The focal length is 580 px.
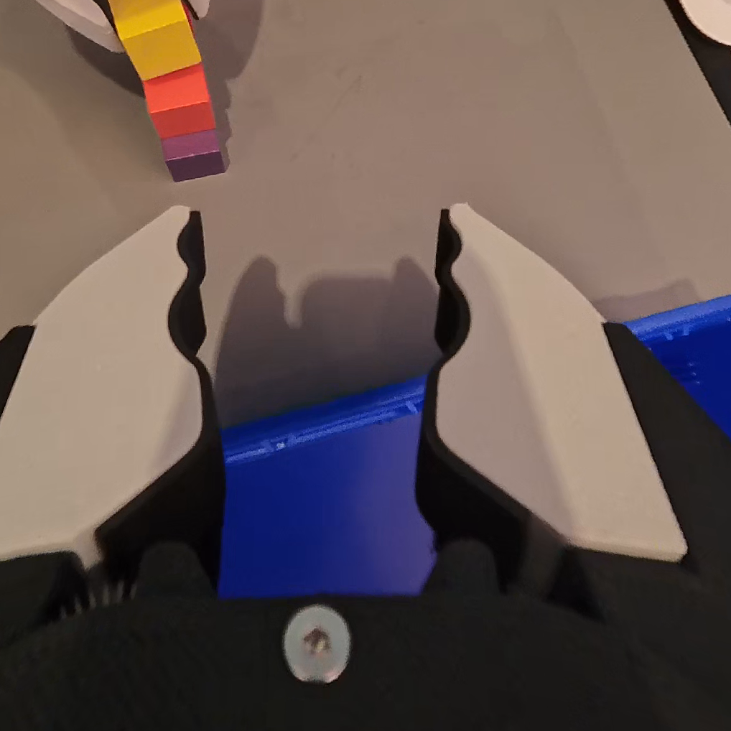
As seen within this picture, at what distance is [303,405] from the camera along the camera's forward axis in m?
0.264

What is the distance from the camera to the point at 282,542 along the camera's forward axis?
0.845ft

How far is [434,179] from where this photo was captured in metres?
0.280

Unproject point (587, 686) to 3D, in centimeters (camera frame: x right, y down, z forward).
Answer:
(1.8, 2.5, 5.6)

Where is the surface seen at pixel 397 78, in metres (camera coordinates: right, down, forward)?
(0.017, -0.152, 0.281)

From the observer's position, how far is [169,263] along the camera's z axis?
103 mm

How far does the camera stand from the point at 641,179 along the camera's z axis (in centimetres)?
29.7

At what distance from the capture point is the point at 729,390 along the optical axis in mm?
253

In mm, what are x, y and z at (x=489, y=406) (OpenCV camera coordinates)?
(16, 4, 82)

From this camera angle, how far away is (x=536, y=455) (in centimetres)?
7.7

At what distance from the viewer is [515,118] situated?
28.9cm

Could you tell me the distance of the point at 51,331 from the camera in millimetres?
88
